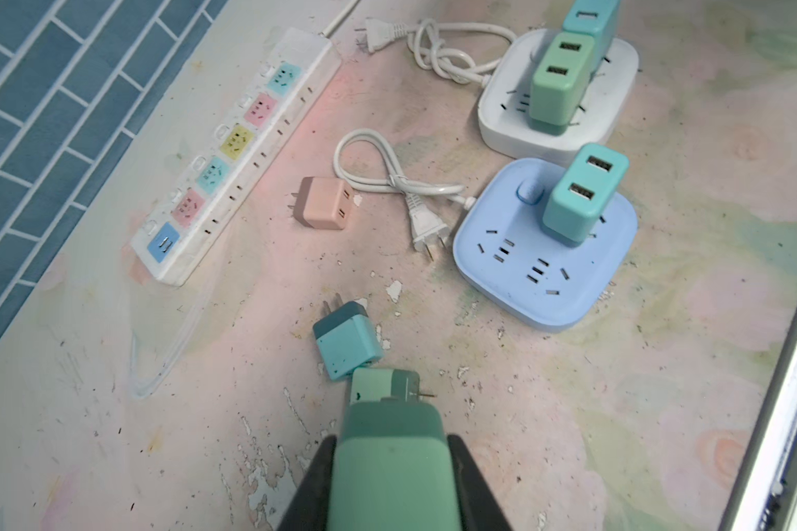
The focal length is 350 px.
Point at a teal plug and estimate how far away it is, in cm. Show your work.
Position in the image: (347, 348)
Endpoints: (318, 346), (371, 324)
Apparent size = sqrt((371 - 318)^2 + (346 - 324)^2) = 57 px
Actual size: about 4.4 cm
Depth = focal length * actual size / apparent size = 350 * 4.4 / 57 = 27.0 cm
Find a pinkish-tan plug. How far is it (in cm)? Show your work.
Position in the image: (324, 203)
Endpoints: (296, 196), (352, 209)
Apparent size = sqrt((352 - 296)^2 + (209 - 196)^2) = 57 px
Actual size: about 5.2 cm
Depth = focal length * actual size / apparent size = 350 * 5.2 / 57 = 31.9 cm
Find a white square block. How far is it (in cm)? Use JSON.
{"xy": [502, 136], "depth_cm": 27.1}
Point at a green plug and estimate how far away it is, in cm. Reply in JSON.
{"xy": [388, 470], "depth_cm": 6.9}
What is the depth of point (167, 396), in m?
0.334
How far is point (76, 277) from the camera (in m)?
0.447
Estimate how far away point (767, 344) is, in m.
0.199
